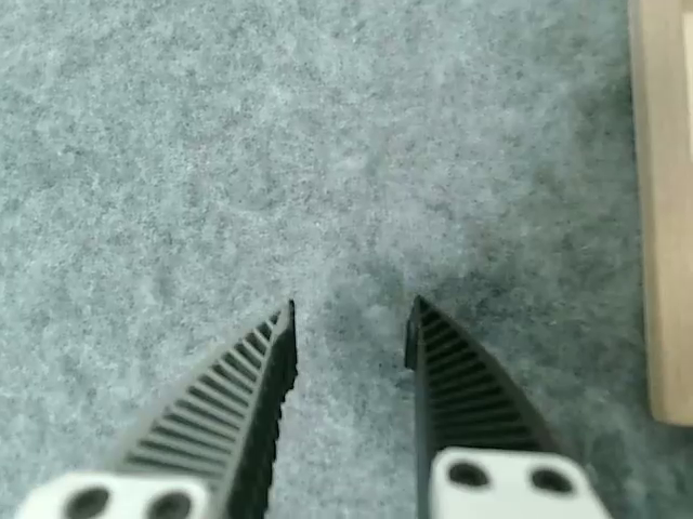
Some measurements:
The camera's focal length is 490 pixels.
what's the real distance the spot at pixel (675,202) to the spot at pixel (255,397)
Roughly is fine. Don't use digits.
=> Ten centimetres
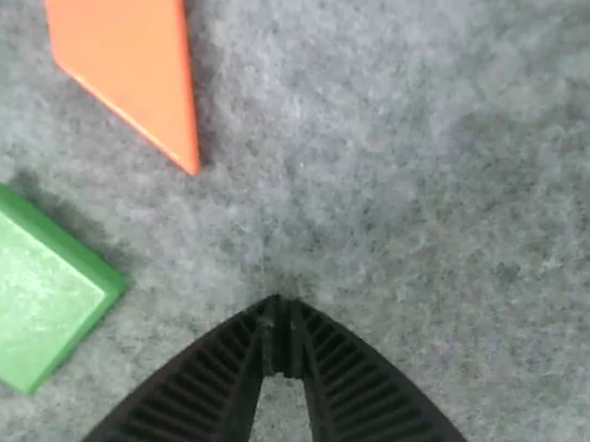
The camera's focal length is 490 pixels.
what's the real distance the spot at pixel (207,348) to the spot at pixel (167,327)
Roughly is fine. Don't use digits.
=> Two centimetres
